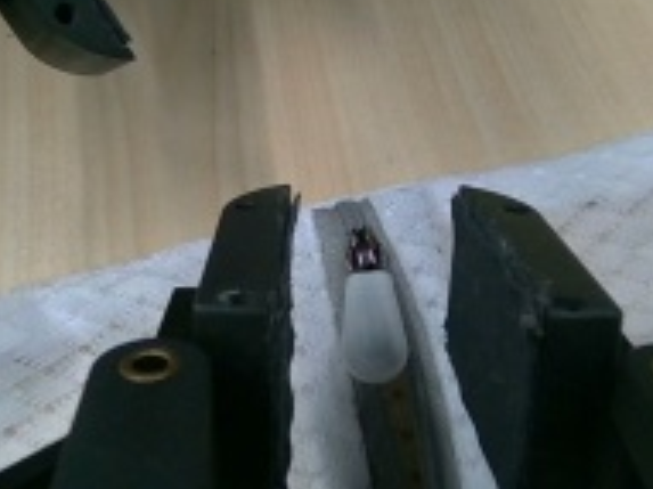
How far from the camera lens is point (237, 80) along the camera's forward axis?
6.83 inches

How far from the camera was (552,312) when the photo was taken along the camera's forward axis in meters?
0.069

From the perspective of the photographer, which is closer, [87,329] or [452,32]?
[87,329]

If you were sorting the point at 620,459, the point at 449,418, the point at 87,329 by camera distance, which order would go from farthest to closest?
1. the point at 87,329
2. the point at 449,418
3. the point at 620,459

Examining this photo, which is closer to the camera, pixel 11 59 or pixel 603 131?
pixel 603 131

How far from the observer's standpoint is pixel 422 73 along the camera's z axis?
0.170m

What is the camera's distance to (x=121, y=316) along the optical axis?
144 millimetres

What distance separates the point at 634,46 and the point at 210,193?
0.102 m

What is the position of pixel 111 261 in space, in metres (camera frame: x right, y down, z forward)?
(-0.044, 0.003, 0.152)

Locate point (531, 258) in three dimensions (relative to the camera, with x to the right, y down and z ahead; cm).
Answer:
(2.1, 0.1, 7.9)

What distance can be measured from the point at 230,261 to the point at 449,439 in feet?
0.199

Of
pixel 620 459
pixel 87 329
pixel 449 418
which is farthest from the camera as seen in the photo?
pixel 87 329

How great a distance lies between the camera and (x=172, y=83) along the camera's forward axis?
17.5cm

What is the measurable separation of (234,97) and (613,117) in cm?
8.4

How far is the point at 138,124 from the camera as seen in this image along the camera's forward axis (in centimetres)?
16.9

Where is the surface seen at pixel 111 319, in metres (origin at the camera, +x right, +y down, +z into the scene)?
(-0.042, 0.015, 0.145)

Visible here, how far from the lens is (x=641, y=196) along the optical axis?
5.85 inches

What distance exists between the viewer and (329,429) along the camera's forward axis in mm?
129

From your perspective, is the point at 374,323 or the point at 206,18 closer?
the point at 374,323

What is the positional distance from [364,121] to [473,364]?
0.087m

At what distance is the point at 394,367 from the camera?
0.123 m

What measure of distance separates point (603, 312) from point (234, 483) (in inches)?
1.56

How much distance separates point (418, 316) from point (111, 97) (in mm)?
95
